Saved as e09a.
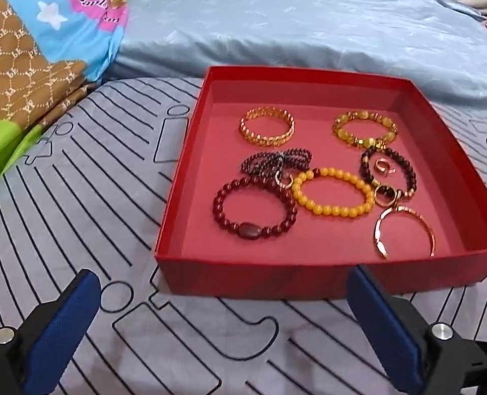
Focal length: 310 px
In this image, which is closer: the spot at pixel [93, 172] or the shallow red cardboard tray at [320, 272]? the shallow red cardboard tray at [320, 272]
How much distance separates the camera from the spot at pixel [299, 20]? 48.6 cm
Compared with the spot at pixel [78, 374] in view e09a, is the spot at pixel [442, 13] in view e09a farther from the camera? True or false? true
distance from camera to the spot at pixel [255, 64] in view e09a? 42.9 cm
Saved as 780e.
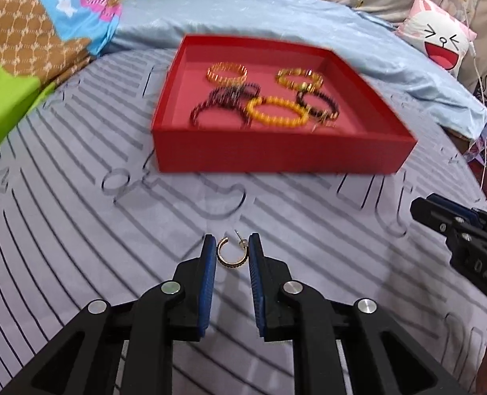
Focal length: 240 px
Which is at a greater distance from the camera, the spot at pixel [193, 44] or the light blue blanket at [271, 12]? the light blue blanket at [271, 12]
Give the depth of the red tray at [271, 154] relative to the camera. 18.9 cm
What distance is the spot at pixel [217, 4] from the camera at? 53.3 cm
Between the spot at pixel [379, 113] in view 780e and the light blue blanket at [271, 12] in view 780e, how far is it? 51.3 cm
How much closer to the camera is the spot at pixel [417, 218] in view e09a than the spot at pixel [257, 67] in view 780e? 10.4 cm
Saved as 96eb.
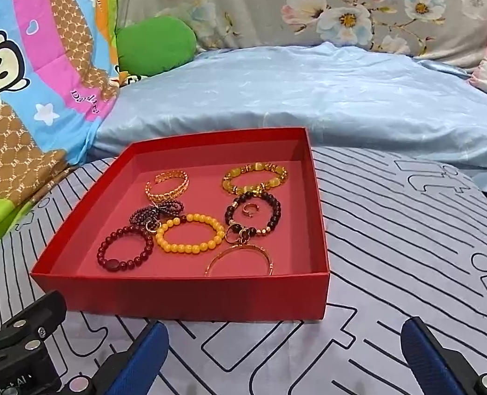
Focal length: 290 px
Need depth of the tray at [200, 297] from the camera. 17.5 cm
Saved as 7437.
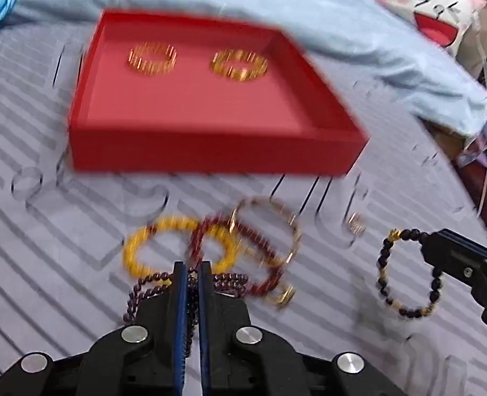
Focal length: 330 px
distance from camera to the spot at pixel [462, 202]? 35.0 cm
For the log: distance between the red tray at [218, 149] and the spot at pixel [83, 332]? 15.5 cm
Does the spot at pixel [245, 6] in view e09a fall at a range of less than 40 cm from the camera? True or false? false
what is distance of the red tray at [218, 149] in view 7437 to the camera 23.6 cm
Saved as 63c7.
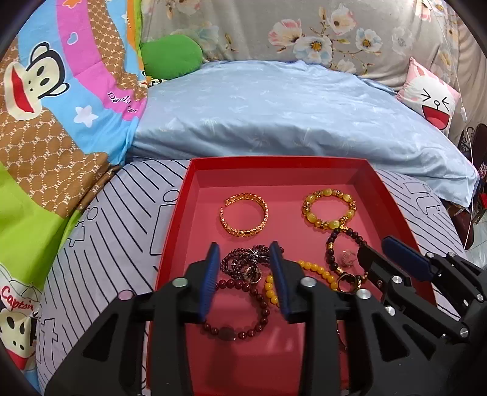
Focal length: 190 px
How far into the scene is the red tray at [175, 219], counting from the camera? 16.4 cm
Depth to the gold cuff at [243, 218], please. 21.8 cm
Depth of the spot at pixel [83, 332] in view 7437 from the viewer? 15.9 cm
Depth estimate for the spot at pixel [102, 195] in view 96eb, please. 31.3 cm
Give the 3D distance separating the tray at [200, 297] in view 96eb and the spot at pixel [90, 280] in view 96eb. 8.3 cm
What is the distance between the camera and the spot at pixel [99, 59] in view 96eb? 73.4 cm
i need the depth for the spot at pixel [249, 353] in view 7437 6.9 cm
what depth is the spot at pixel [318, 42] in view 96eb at 105.1 cm
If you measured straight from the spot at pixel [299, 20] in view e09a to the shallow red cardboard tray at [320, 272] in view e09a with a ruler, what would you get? 48.7 cm
